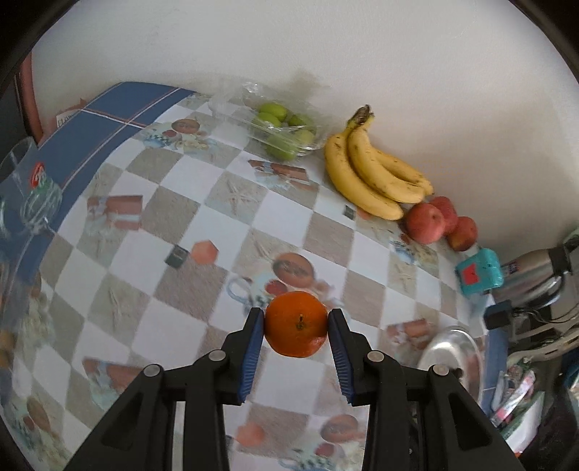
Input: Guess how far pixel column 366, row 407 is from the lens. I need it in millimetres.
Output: 216 millimetres
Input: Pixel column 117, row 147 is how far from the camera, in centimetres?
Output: 23.7 centimetres
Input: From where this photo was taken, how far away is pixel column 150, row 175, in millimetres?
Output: 235 millimetres
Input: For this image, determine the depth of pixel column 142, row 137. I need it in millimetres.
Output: 253 millimetres
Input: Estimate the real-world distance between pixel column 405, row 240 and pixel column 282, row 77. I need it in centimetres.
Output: 36.7 centimetres
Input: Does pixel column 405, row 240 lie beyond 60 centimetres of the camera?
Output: no
